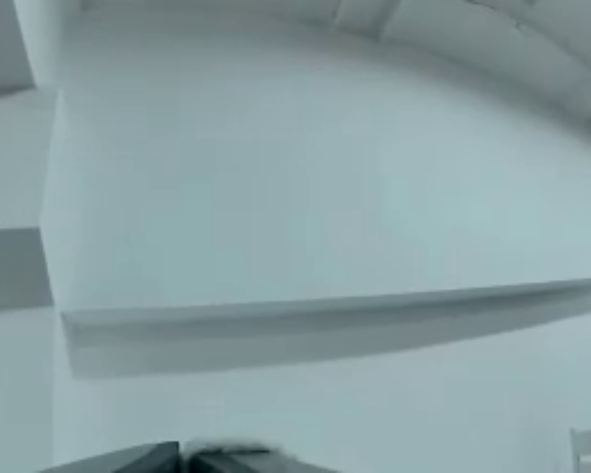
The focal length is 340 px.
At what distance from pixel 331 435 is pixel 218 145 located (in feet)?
3.308

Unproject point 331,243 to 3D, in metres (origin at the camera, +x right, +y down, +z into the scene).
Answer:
(0.114, 0.021, 1.117)

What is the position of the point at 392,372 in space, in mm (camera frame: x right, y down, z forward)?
(348, 449, 1154)

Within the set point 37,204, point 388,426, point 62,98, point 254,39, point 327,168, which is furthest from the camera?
point 254,39

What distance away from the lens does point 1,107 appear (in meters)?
0.714

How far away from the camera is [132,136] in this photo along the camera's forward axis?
105.2 cm

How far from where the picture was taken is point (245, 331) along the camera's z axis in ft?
3.359

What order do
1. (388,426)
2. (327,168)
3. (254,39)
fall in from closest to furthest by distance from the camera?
1. (388,426)
2. (327,168)
3. (254,39)

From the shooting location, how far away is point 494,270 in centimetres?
138.2

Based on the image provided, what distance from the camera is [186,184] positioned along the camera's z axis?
1028 mm

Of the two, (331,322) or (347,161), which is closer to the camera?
(331,322)

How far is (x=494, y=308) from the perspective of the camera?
1508 millimetres

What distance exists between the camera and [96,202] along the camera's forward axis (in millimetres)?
878

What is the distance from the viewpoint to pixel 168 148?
1077 mm

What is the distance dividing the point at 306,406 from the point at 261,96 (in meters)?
1.169

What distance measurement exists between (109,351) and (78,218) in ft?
1.325

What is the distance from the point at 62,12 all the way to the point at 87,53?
20.6 cm

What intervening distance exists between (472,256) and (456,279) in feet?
0.538

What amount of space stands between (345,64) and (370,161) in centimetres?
70.5

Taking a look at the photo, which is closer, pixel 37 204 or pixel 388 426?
pixel 37 204

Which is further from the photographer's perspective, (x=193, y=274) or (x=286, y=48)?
(x=286, y=48)

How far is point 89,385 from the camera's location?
0.758 m

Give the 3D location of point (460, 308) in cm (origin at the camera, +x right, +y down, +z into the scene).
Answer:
(68.9, 27.9, 142.3)
